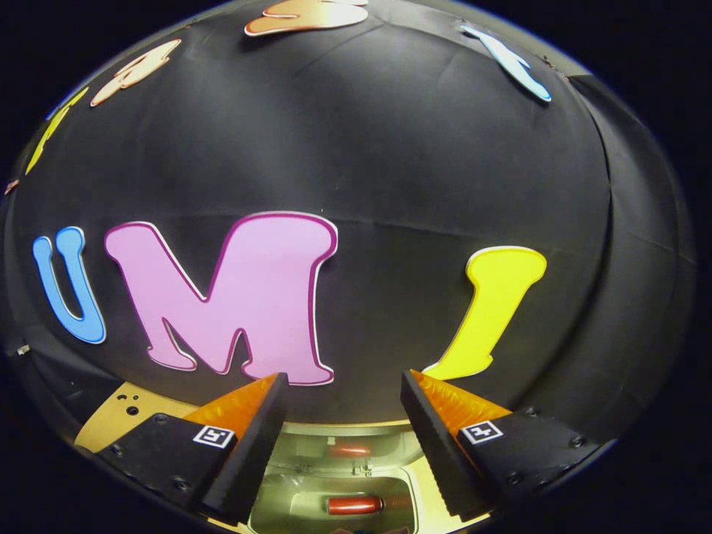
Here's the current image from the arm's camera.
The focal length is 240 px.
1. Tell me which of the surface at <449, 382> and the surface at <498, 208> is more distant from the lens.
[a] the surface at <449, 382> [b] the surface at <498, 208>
[a]
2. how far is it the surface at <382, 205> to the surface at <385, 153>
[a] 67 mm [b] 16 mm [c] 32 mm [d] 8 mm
[a]
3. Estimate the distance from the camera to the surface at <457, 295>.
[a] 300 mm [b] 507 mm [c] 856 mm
[a]
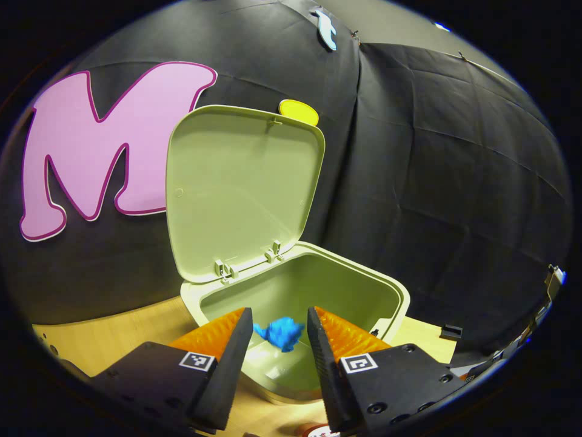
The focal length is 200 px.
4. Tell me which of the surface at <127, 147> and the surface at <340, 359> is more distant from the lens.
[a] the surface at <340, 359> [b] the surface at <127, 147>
[b]
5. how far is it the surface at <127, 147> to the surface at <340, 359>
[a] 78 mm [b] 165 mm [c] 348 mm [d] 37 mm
[c]
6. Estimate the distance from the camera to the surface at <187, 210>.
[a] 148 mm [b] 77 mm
[a]
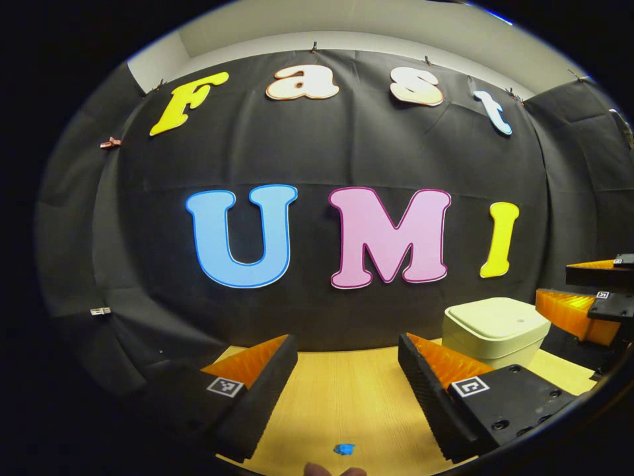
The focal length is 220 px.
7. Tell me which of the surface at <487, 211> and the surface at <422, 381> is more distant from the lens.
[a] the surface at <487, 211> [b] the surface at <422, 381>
[a]
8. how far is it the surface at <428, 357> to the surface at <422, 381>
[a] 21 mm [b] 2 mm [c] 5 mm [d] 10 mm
[a]
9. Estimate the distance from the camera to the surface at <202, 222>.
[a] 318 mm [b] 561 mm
[b]
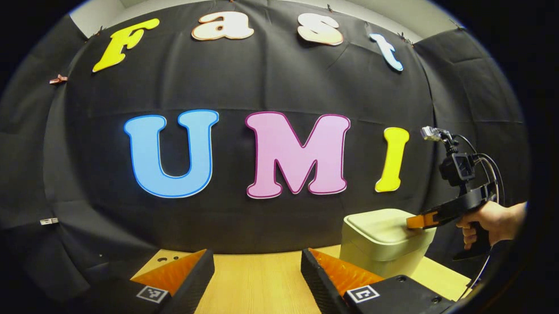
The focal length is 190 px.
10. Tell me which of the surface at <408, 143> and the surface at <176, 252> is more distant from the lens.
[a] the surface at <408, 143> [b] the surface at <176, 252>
[a]
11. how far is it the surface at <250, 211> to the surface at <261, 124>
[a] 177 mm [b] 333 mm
[b]
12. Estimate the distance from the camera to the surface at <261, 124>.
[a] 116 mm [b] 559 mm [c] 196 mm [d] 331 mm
[b]
